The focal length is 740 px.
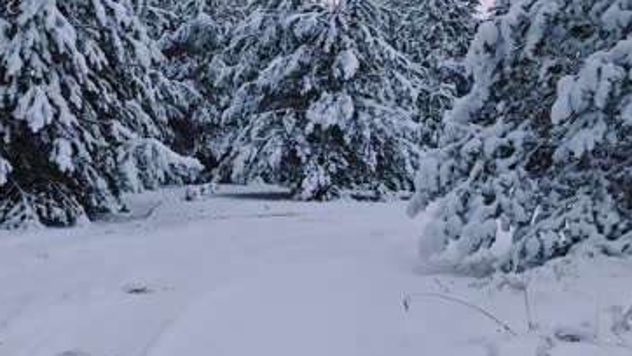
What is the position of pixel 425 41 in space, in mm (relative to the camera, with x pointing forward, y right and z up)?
(31388, 4219, 5601)

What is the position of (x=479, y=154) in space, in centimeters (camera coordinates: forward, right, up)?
(768, 151, 24)

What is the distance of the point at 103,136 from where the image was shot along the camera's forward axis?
38.4 feet

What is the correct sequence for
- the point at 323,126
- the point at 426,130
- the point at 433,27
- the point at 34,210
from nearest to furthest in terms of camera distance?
the point at 34,210 → the point at 323,126 → the point at 426,130 → the point at 433,27

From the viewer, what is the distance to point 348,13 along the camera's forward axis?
18.1m

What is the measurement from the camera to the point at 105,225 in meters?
11.3

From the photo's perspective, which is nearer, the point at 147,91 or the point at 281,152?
the point at 147,91

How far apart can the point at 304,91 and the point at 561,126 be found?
36.6ft

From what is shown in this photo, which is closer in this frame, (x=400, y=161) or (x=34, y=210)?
(x=34, y=210)

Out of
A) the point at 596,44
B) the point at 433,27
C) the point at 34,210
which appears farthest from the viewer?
the point at 433,27

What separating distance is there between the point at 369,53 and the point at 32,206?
10333 millimetres

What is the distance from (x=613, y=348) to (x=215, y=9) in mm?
22450

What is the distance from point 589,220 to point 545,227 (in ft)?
1.12

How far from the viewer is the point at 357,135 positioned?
18126 mm

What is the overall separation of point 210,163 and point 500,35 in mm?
17156

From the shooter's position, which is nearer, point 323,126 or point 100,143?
point 100,143

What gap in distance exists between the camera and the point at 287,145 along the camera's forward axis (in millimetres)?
18007

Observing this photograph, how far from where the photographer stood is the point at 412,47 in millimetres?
29118

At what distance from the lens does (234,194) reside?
18.8 m

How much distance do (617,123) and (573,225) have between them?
3.09 feet

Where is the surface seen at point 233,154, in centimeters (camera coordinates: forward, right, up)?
(1887, -215, 60)

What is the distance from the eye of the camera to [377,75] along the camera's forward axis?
61.2 ft

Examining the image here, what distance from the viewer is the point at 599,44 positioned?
7.26 meters
